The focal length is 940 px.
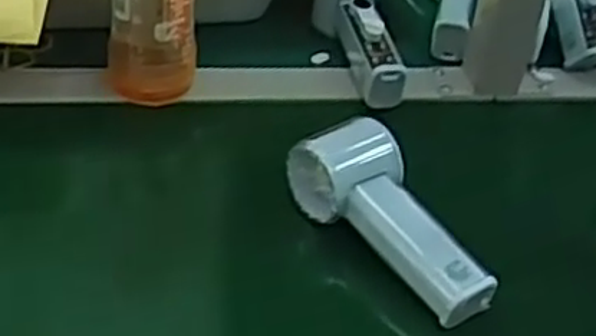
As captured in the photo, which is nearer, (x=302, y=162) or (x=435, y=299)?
(x=435, y=299)

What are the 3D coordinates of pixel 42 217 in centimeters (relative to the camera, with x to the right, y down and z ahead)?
(-19.9, 3.9, 73.1)

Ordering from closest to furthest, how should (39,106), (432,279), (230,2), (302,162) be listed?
1. (432,279)
2. (302,162)
3. (39,106)
4. (230,2)

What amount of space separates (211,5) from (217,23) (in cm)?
2.1

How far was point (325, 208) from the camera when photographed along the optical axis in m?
0.607

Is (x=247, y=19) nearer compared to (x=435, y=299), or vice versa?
(x=435, y=299)

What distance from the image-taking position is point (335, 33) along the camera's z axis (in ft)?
2.538

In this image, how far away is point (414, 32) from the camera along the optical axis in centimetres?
79.1

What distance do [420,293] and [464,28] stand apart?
0.280 meters

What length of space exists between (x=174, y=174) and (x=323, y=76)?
14.4cm

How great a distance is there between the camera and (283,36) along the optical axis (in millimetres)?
797

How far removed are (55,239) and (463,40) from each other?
1.207 feet

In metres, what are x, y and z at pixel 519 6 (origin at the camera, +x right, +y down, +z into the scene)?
(0.164, -0.120, 0.695)

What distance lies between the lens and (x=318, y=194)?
606mm

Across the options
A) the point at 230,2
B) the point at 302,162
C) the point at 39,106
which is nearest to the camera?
the point at 302,162

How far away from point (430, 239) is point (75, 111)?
0.309m

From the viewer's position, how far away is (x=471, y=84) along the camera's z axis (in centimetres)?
74.0

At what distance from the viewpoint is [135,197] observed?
745 mm

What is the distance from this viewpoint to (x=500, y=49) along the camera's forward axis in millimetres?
719

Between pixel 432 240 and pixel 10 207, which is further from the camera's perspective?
pixel 10 207

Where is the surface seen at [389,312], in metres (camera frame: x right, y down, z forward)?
(0.058, 0.090, 0.593)

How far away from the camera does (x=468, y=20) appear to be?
75.6cm

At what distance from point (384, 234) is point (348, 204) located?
33 mm
